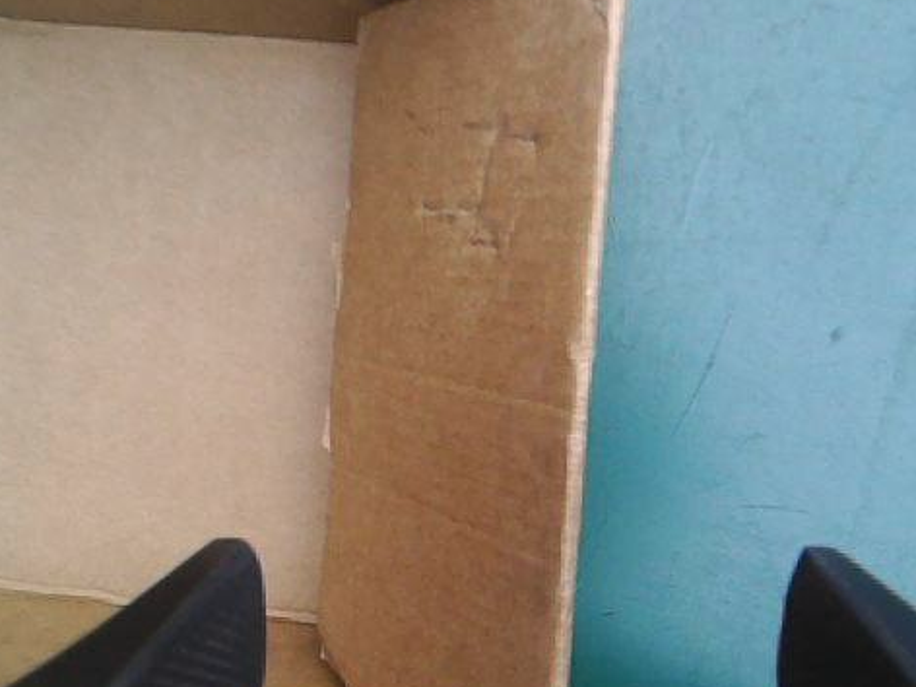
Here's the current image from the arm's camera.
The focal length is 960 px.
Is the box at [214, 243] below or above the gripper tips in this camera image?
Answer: above
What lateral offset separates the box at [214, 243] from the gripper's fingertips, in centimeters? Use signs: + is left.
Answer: 9.2
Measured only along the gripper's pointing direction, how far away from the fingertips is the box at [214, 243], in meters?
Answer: 0.183
